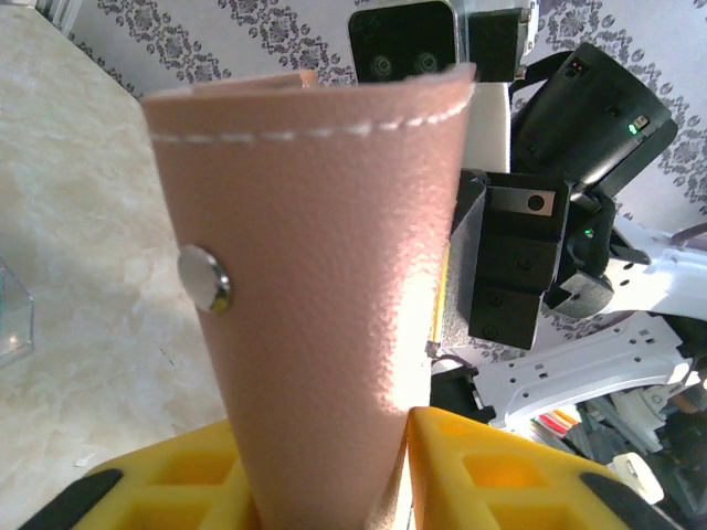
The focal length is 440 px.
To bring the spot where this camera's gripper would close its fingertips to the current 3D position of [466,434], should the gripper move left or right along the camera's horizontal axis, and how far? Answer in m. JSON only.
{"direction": "right", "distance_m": 0.020}

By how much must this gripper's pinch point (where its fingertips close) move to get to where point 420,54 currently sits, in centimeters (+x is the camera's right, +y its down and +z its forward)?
(2.6, -11.2, 6.4)

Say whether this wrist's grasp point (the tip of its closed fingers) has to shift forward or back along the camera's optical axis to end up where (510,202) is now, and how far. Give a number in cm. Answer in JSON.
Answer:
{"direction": "forward", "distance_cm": 7.6}

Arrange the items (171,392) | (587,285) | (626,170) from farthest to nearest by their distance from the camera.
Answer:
(171,392) > (587,285) > (626,170)

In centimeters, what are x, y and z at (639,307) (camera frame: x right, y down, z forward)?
(22.3, 3.0, 32.7)

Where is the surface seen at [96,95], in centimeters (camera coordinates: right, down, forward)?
(-34.4, -23.9, 59.3)

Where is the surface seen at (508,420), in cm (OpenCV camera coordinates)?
(16.0, 14.9, 42.5)

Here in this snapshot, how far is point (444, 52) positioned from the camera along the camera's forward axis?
15.3cm

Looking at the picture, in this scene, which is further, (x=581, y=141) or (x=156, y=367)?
(x=156, y=367)

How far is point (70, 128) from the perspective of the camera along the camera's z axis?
517mm

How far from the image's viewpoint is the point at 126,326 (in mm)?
405

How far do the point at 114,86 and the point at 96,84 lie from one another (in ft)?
0.094

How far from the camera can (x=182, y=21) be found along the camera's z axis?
0.657 m

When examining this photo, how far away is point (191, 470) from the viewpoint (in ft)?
0.234

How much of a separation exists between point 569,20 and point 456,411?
45.2cm

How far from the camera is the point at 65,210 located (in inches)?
17.35

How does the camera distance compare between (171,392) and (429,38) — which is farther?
(171,392)

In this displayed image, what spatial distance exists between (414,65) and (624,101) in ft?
0.356

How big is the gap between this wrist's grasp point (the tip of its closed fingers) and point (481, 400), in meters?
0.382

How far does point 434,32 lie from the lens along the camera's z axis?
0.151m

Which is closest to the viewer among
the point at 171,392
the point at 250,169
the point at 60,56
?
the point at 250,169

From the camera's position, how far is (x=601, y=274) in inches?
9.98

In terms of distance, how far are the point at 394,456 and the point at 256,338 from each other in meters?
0.032

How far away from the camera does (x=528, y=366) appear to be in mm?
443

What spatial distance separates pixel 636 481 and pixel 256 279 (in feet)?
2.868

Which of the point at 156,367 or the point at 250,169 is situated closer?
the point at 250,169

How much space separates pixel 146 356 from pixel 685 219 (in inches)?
25.94
